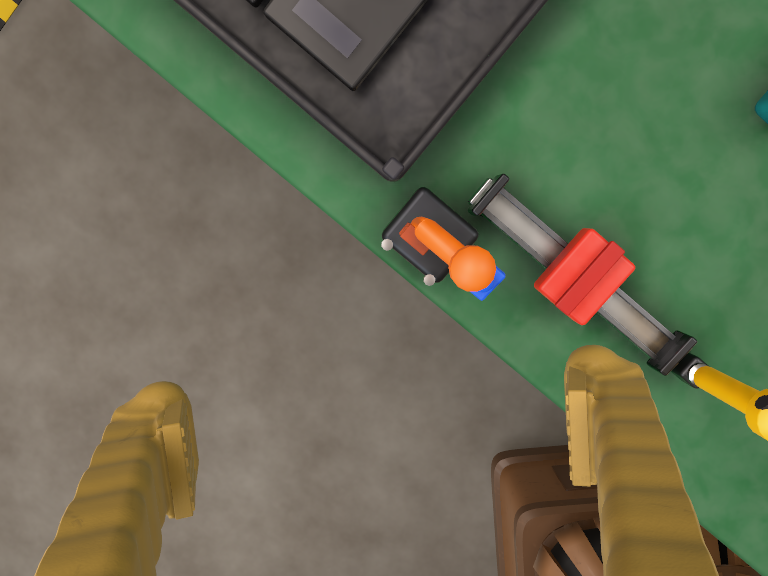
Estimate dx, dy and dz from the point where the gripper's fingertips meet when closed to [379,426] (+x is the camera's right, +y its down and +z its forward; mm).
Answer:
(-10, 308, 1277)

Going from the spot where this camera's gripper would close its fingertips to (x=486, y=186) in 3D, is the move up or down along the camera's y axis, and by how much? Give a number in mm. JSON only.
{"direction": "up", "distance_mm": 156}

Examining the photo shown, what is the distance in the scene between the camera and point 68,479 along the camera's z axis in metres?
1.53

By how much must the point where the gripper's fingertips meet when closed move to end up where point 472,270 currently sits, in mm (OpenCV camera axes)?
(69, -62, 213)

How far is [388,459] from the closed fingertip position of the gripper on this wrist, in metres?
1.35

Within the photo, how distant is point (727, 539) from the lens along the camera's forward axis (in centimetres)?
68.7

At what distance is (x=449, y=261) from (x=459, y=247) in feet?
0.04

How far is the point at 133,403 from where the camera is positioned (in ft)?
0.69

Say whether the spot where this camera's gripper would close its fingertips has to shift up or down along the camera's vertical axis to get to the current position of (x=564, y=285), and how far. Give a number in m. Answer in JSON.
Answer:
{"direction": "up", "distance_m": 0.051}

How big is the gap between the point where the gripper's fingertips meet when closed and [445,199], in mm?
437

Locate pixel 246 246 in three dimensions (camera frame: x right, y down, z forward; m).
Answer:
(-0.340, -0.103, 1.445)

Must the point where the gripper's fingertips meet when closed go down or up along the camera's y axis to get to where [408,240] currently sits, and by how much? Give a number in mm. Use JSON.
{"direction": "up", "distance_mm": 89}

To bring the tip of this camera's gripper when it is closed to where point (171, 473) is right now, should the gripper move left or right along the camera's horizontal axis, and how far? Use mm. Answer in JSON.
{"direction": "left", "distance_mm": 67}

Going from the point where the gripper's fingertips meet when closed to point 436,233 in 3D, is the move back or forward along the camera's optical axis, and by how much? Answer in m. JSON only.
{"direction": "forward", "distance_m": 0.240}

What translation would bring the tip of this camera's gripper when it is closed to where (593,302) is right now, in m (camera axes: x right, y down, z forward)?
(0.216, -0.034, 0.369)

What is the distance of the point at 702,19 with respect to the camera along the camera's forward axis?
608 mm

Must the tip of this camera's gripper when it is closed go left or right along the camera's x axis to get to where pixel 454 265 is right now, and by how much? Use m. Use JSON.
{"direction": "right", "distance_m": 0.056}

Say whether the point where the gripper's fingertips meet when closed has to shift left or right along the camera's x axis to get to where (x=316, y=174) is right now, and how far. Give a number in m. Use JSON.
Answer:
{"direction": "left", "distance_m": 0.071}

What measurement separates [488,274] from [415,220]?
0.391 feet
